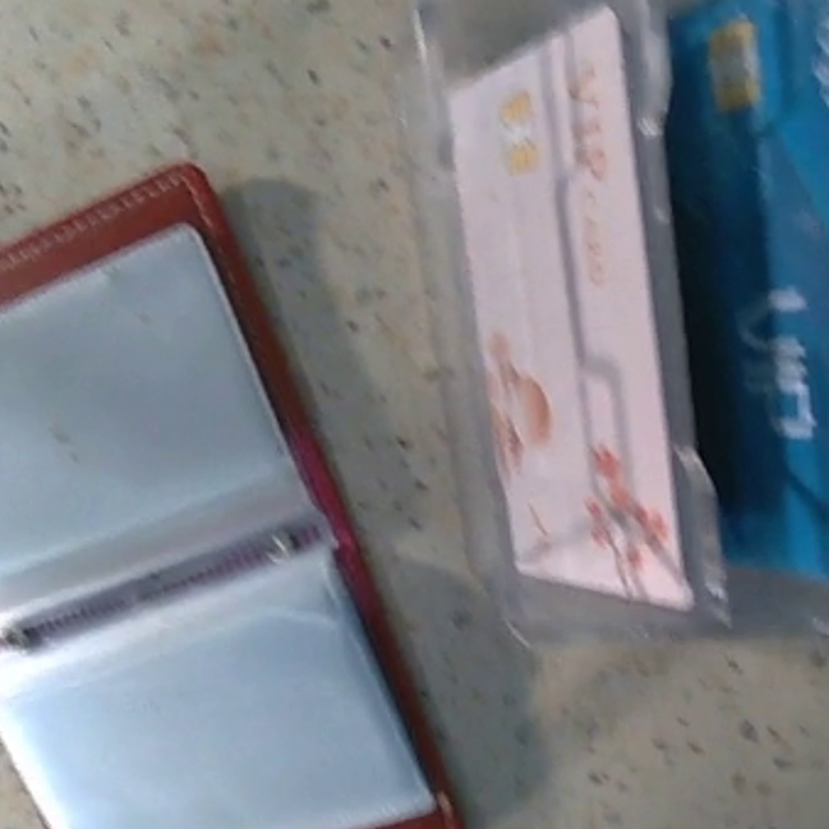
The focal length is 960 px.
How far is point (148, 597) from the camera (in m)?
0.209
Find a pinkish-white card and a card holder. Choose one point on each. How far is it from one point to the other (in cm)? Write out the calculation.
Pinkish-white card: pixel (543, 126), depth ≈ 14.8 cm
Card holder: pixel (79, 420), depth ≈ 20.3 cm
Offset in the image plane ≈ 10.4 cm
Depth offset = 20.3 - 14.8 = 5.5 cm
Total distance = √(offset in the image plane² + depth offset²) = √(10.4² + 5.5²) = 11.8 cm
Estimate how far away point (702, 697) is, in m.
0.201
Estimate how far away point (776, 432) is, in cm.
14.6
